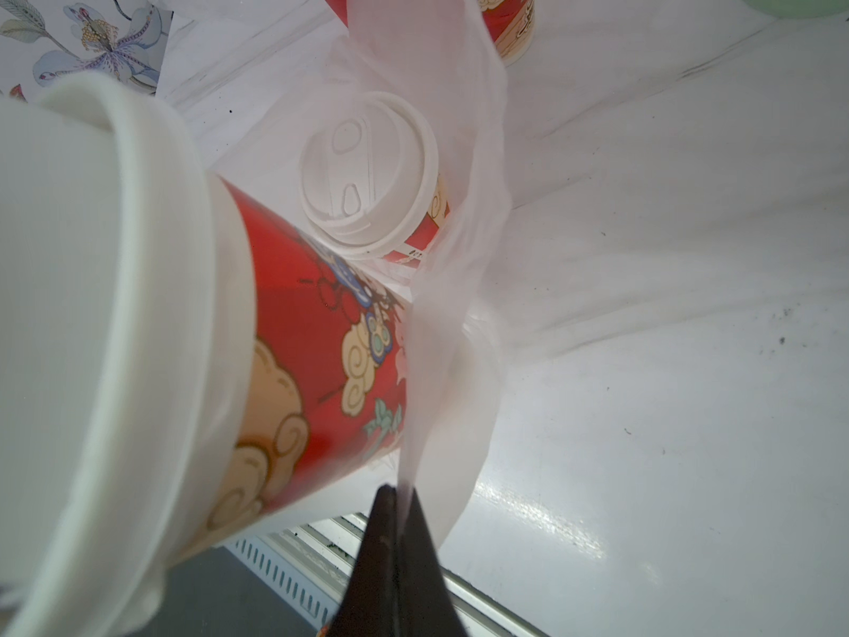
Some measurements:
**Looking at the cup at 372,189, how wide is it?
(1) 4 centimetres
(2) 12 centimetres
(3) 5 centimetres
(4) 8 centimetres**
4

